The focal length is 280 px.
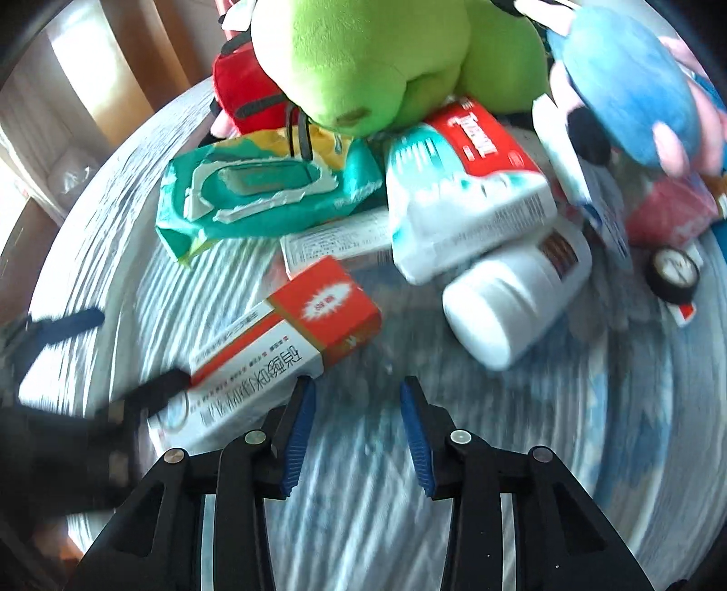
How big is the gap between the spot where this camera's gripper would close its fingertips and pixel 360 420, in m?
0.017

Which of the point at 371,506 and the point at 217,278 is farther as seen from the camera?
the point at 217,278

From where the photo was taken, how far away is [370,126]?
5.53 inches

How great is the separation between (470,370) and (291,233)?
12.5cm

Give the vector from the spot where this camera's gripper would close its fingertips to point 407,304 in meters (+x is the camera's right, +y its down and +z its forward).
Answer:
(0.026, -0.039, 0.022)

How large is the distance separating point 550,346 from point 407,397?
9.6 cm

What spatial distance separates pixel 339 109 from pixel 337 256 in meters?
0.084

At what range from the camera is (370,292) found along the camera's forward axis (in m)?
0.156

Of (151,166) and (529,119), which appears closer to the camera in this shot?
(529,119)

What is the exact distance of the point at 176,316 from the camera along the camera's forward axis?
16.3cm

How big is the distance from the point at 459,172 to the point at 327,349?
0.102m

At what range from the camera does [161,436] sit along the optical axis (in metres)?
0.100

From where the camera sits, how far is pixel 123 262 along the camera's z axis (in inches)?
7.54

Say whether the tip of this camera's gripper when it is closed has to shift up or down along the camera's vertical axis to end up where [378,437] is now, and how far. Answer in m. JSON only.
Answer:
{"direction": "down", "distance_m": 0.025}

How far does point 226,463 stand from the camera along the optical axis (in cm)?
6.5

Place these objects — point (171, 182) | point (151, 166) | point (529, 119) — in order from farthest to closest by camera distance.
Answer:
point (151, 166) → point (529, 119) → point (171, 182)

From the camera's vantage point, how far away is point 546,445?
112 mm

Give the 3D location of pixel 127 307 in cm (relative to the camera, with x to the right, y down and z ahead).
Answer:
(-18.7, -0.3, 17.1)

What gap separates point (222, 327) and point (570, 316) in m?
0.215

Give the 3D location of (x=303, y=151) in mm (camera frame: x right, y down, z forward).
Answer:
(-34, -99, 153)

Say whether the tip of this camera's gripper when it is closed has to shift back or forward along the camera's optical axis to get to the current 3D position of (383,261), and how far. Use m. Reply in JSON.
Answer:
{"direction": "forward", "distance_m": 0.026}

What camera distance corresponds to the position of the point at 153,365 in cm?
15.0

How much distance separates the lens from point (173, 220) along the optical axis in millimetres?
131

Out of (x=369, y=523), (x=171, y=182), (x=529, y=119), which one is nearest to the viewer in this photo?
(x=369, y=523)

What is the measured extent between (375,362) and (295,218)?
0.091m

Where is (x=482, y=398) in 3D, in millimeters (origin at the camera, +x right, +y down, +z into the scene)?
(63, 45, 127)
